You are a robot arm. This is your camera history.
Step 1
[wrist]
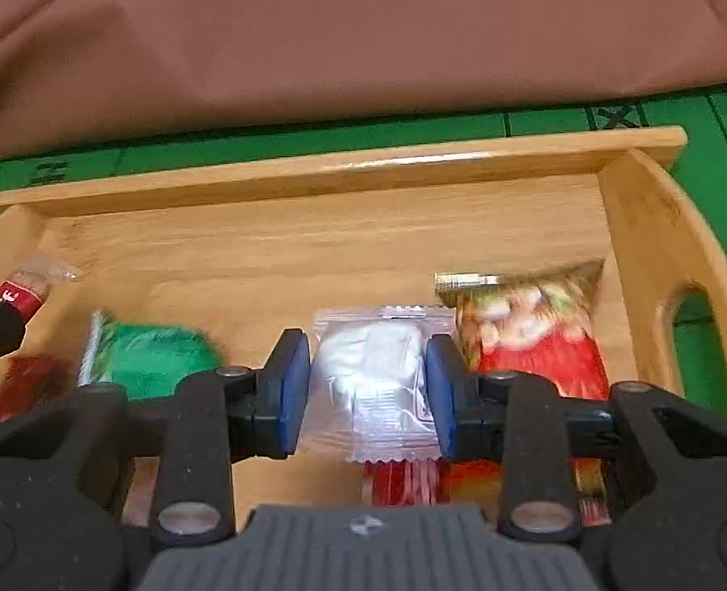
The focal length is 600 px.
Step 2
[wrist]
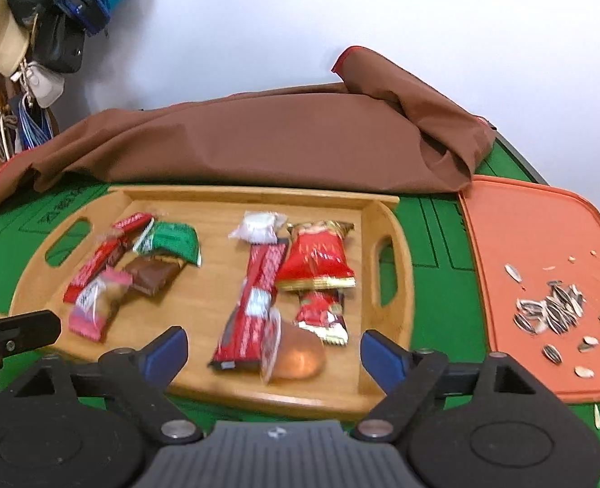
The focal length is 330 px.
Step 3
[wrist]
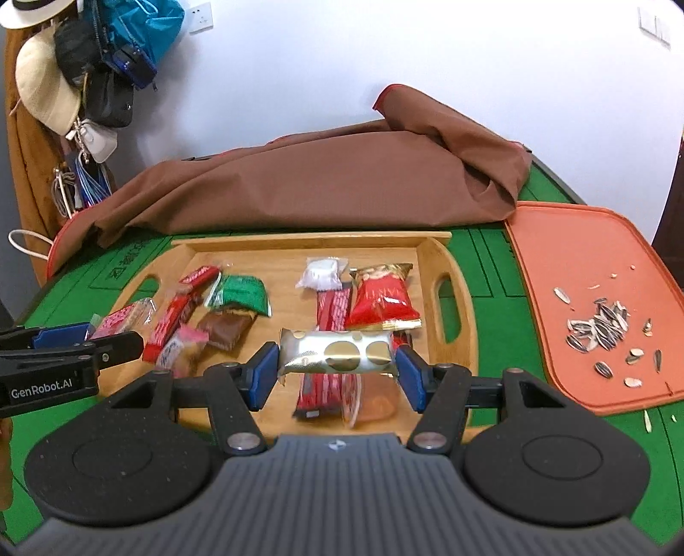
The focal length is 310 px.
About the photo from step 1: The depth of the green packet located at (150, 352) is 8.8 in.
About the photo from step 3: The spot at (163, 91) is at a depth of 33.0 in.
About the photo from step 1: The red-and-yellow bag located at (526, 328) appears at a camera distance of 7.3 in.
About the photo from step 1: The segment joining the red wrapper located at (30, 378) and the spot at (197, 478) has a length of 8.4 in.
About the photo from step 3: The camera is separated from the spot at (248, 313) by 12.0 in.
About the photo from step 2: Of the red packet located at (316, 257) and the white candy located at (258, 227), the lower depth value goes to the red packet.
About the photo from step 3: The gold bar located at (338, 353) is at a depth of 5.6 in.
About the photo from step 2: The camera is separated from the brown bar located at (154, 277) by 10.7 in.
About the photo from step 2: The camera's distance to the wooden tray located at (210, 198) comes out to 15.7 in.
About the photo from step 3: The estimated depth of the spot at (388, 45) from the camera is 27.5 in.
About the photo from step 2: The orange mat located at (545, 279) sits 11.3 in from the camera.
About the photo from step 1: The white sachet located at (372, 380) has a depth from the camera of 5.5 in.
